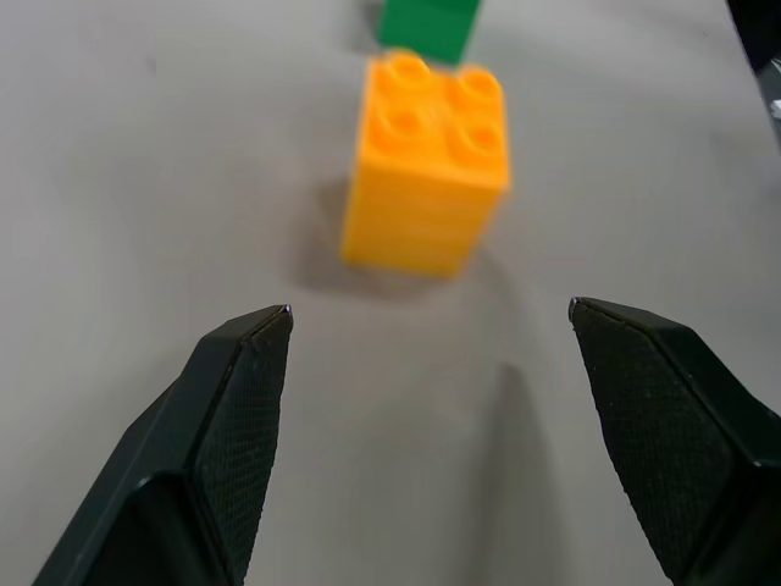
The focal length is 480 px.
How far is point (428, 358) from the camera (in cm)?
11.2
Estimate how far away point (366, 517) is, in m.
0.090
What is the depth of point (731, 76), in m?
0.202
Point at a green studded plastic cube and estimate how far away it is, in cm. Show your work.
Position in the image: (426, 25)
Edges: (377, 32), (471, 32)
Size in pixels = 471 - 377 = 94 px
True size ≈ 3.2 cm
Depth = focal length × true size / size in pixels = 480 × 3.2 / 94 = 16.3 cm
